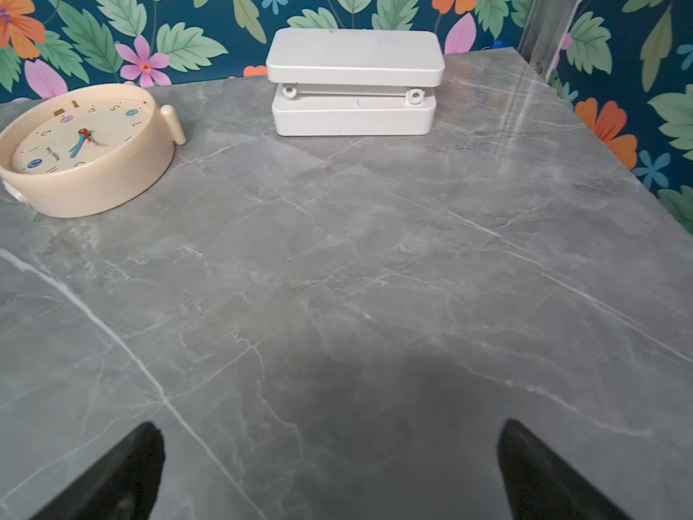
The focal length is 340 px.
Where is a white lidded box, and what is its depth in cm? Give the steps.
Location: (355, 85)
Edges: (276, 82), (440, 84)
Apparent span = √((440 − 276)² + (84 − 82)²) = 164 px
Physical span ≈ 12.3 cm
Distance = focal length × physical span ÷ apparent span = 340 × 12.3 ÷ 164 = 25.5 cm
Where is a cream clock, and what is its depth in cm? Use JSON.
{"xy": [84, 158], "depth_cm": 25.4}
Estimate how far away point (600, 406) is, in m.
0.157
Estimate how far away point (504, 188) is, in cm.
24.8
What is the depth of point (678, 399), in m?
0.156
